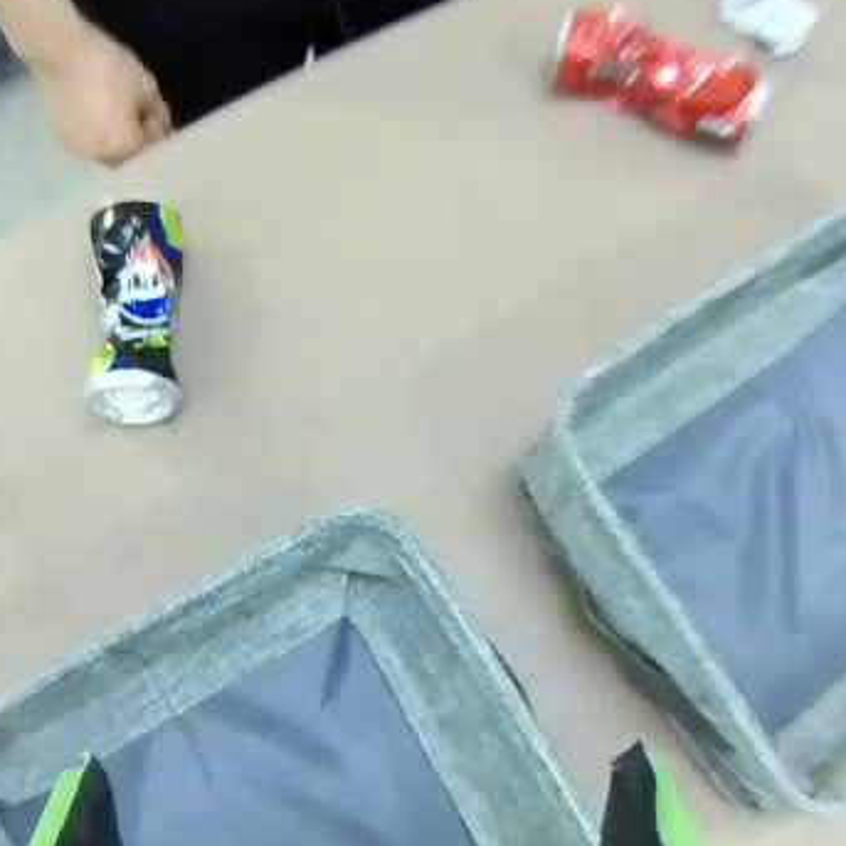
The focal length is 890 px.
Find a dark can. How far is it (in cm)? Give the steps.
Location: (131, 314)
Edges: (132, 425), (136, 201)
Size in pixels = √((136 - 132)² + (425 - 201)²) = 224 px
Physical size ≈ 12.0 cm
Distance from the camera = focal length · physical size / size in pixels = 890 · 12.0 / 224 = 47.7 cm
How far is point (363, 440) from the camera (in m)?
0.458
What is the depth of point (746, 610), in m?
0.413
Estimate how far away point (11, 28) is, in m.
0.540
